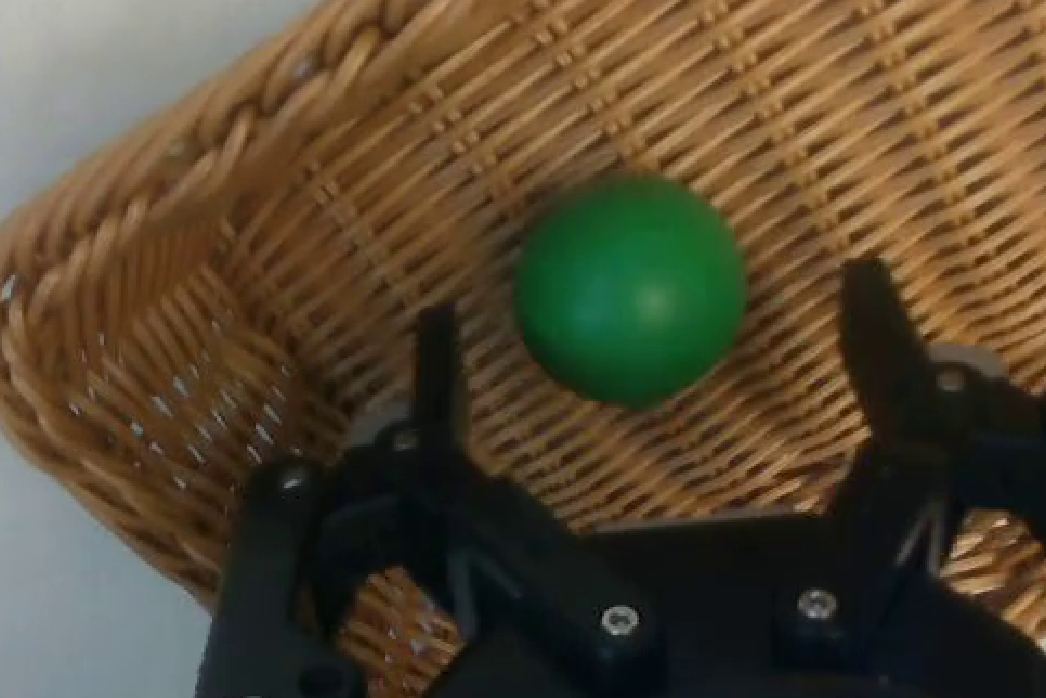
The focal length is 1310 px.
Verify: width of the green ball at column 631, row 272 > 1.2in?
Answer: Yes
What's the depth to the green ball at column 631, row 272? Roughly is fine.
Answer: The depth is 9in.
